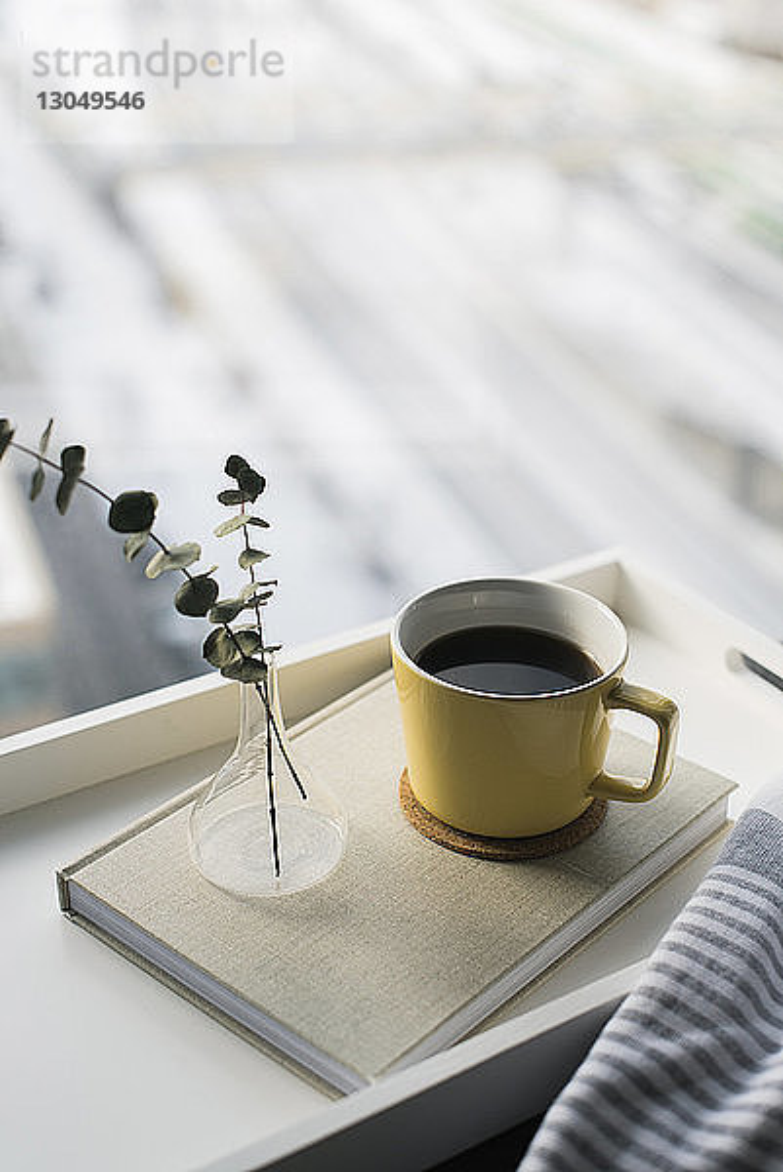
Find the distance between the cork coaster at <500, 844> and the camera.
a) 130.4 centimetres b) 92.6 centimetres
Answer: b)
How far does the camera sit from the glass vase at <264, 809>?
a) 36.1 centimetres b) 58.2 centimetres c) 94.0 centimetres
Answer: c)
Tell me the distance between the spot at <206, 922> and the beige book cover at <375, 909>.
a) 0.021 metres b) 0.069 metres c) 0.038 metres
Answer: b)
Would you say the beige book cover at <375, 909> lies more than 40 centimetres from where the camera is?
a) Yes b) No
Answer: a)
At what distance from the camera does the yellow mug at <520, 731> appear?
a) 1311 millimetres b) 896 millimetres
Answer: b)
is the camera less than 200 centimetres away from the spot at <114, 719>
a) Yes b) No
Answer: a)
